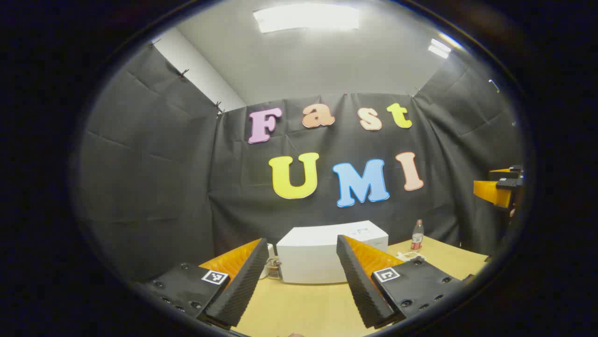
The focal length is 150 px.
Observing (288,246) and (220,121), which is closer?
(288,246)

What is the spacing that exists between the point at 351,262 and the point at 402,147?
1.209 metres

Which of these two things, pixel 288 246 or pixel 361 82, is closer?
pixel 288 246

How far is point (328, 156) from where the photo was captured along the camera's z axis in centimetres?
104.6

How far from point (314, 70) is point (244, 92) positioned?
145.8 centimetres

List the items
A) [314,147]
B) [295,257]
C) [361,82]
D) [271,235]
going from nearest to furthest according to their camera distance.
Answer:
[295,257] < [271,235] < [314,147] < [361,82]

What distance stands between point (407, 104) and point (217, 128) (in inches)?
75.39

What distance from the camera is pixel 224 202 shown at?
1.002 metres

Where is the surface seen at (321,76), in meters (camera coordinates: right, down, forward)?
(0.393, -1.923, 2.156)

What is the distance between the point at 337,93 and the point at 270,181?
3.624 feet

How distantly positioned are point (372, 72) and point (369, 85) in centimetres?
37.9

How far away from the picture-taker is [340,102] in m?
1.184

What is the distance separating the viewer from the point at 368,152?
1.005 metres

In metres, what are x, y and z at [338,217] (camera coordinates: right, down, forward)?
(0.252, 0.351, 0.915)

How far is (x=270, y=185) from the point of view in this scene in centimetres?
102.9

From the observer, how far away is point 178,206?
2.241 feet

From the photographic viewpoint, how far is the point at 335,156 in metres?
1.036

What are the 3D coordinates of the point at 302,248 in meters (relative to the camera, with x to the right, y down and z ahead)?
(0.011, 0.337, 0.503)

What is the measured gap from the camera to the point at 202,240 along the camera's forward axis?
767mm

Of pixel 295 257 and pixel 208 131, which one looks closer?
pixel 295 257

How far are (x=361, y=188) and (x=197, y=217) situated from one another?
1158 mm

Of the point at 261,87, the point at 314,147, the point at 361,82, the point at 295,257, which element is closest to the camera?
the point at 295,257

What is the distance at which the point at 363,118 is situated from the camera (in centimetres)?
109.3
